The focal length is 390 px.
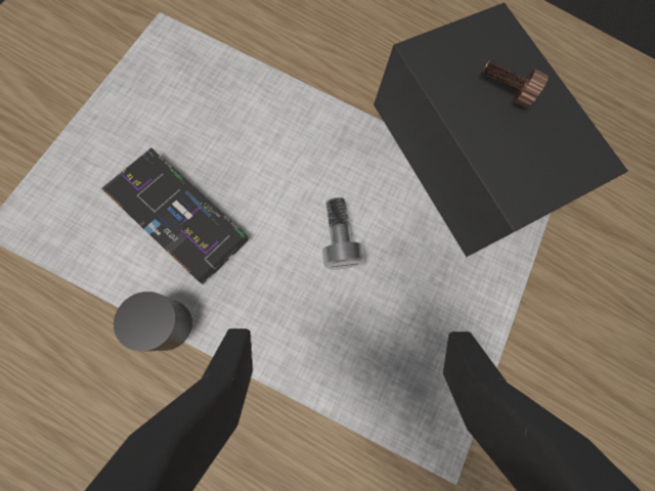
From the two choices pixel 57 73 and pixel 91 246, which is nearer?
pixel 91 246

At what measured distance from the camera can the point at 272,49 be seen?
0.43 m

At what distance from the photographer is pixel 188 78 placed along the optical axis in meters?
0.41

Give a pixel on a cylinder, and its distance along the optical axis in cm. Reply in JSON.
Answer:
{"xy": [151, 322], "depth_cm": 29.4}

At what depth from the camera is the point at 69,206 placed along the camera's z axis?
0.37 meters

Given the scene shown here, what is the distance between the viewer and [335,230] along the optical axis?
1.163 feet

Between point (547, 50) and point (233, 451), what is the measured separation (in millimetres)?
555

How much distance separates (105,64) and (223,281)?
10.58 inches

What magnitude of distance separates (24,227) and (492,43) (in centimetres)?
46.2

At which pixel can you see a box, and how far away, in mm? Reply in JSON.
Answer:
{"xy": [176, 215], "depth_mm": 351}

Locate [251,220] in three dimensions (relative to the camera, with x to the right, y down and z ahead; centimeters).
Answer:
(-7.5, -2.5, 37.8)

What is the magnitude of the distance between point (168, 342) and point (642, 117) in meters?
0.57

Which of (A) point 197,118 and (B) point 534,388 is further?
(A) point 197,118

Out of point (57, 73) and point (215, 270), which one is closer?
point (215, 270)

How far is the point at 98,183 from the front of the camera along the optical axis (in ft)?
1.23

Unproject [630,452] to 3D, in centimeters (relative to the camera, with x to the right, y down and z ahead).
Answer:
(27.8, 19.0, 35.4)

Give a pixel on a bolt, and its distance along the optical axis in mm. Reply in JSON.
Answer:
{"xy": [341, 238], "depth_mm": 351}

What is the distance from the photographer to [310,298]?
1.192 ft

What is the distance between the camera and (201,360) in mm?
341

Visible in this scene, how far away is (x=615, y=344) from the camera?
379 millimetres
